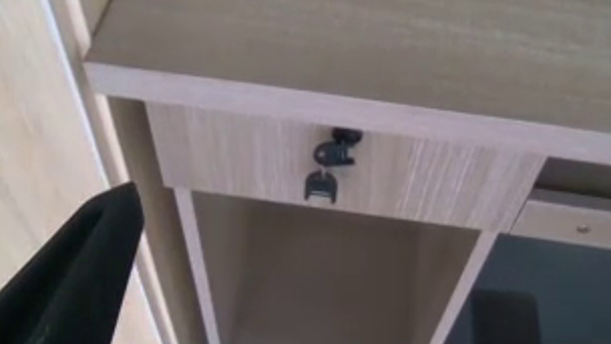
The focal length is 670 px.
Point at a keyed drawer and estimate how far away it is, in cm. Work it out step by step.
Location: (238, 155)
Endpoints: (156, 143), (525, 193)
Apparent size = √((525 − 156)² + (193 − 143)²) = 372 px
Real size ≈ 28.7 cm
Depth = focal length × real size ÷ apparent size = 670 × 28.7 ÷ 372 = 51.7 cm
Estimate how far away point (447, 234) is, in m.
0.776
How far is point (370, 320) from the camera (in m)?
0.987
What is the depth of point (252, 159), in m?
0.512
